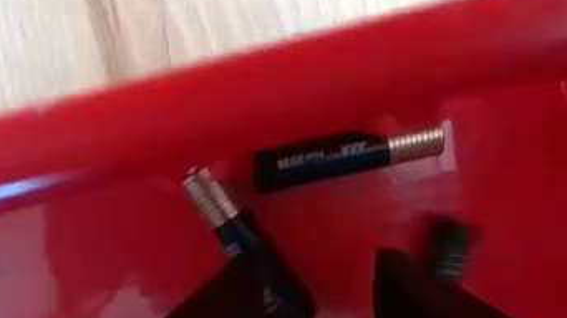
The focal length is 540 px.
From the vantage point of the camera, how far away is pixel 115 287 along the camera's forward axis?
0.402 feet

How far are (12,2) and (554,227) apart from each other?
135 millimetres

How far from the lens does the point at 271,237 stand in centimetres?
12.2

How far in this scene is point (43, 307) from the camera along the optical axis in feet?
0.399

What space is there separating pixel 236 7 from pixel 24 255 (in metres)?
0.074

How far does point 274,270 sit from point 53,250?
5.1 cm

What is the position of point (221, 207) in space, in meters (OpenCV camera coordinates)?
(-0.014, 0.011, 0.116)

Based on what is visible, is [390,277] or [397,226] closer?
[390,277]

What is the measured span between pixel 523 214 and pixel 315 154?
0.173 feet

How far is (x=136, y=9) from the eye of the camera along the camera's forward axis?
12.0cm

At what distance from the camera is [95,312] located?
0.402ft

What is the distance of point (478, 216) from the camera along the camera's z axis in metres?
0.127

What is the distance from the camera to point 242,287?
85 mm

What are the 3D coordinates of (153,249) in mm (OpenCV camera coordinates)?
(-30, 21, 122)

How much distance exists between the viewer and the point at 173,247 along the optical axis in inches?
4.82

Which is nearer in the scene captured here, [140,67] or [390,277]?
[390,277]

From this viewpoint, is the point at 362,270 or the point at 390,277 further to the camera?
the point at 362,270

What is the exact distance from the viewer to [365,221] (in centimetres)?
12.5

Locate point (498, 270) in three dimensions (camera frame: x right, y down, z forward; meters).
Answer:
(0.051, 0.027, 0.128)

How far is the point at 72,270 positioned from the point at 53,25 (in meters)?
0.055

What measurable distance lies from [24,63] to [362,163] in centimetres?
7.8
